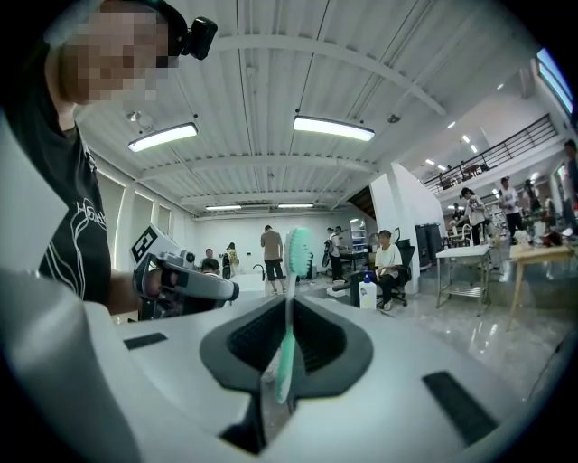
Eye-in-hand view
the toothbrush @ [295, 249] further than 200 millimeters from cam no
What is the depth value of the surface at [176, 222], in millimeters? 3735 millimeters
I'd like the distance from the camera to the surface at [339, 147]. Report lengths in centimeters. 225.0 centimeters
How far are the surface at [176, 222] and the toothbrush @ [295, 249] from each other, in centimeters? 520.8 centimeters
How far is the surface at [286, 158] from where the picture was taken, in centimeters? 241.7 centimeters
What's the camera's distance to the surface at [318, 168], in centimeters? 296.2 centimeters
